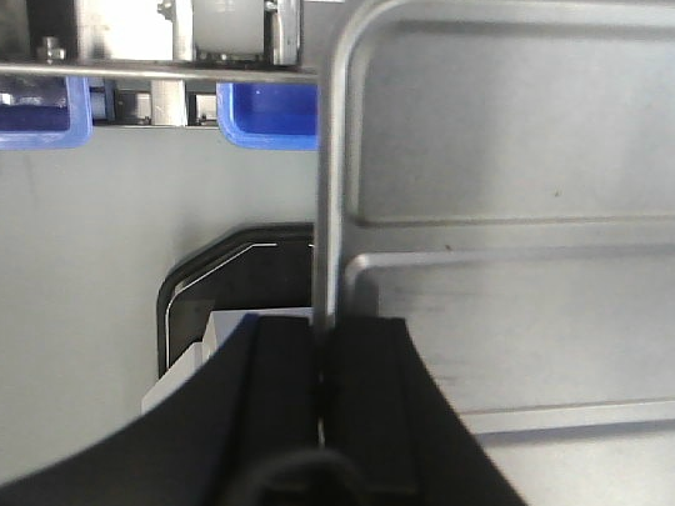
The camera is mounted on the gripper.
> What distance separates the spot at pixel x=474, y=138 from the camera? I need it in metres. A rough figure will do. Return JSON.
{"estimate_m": 0.13}
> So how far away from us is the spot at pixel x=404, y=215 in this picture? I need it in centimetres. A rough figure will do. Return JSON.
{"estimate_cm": 13}
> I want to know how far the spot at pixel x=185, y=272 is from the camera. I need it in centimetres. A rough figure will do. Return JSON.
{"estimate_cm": 80}
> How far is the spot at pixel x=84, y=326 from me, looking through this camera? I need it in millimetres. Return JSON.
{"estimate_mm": 889}
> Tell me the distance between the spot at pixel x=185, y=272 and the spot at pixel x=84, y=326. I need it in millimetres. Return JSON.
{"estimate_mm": 208}
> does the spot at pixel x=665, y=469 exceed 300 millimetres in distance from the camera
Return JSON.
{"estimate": false}
